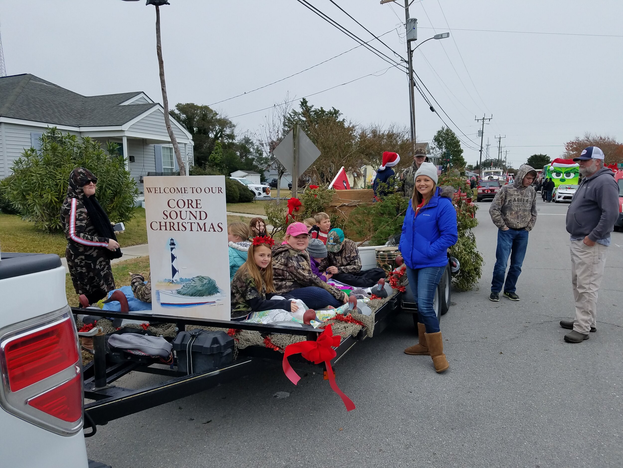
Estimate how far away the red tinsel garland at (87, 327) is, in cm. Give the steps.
Endpoints: (78, 330), (96, 324)
Actual span ≈ 14.2 cm
Span in the image = sqrt((96 - 78)^2 + (330 - 324)^2) = 19 px
Focal length ≈ 470 px
Distance from the camera = focal length * actual span / span in the image = 470 * 14.2 / 19 = 351.3 cm
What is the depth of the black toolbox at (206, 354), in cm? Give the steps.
Endpoints: (172, 349), (233, 349)
Actual span ≈ 39.8 cm
Span in the image = 233 - 172 = 61 px
Distance from the camera = focal length * actual span / span in the image = 470 * 39.8 / 61 = 306.7 cm
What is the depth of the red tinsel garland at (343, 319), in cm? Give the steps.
Endpoints: (327, 320), (364, 324)
Actual span ≈ 30.3 cm
Span in the image = sqrt((364 - 327)^2 + (324 - 320)^2) = 37 px
Distance from the camera = focal length * actual span / span in the image = 470 * 30.3 / 37 = 384.9 cm
